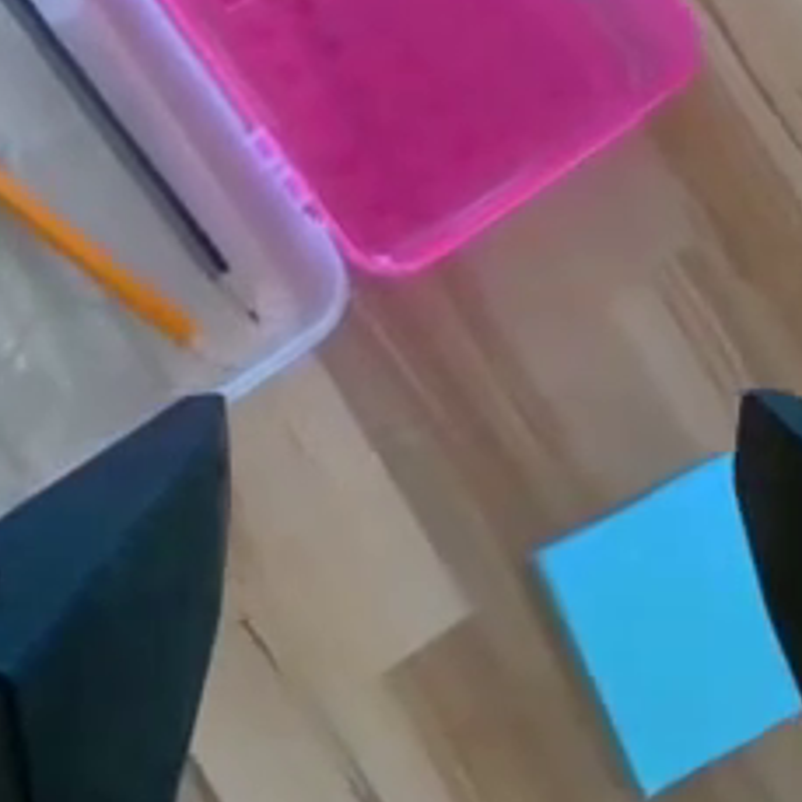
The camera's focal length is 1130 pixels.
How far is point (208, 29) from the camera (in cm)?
35.9
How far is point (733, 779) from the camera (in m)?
0.340
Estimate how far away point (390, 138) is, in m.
0.361
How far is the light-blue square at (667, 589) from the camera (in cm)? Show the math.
Real size ≈ 7.9 cm
Opposite edges: (626, 506), (745, 744)
Apparent size = √((745 - 626)² + (744 - 506)²) = 266 px
Distance = focal length · real size / apparent size = 1130 · 7.9 / 266 = 33.6 cm
